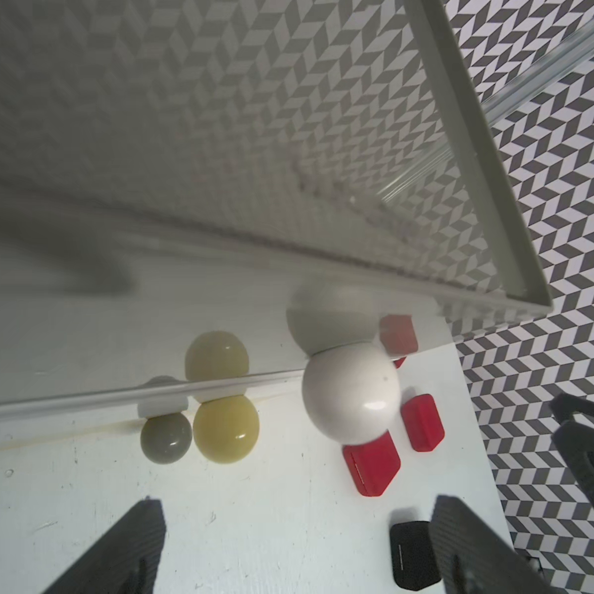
- Fingertips to the grey knob @ (165, 438), what's the distance? Report lengths in inches. Format: JSON
- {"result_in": 4.8}
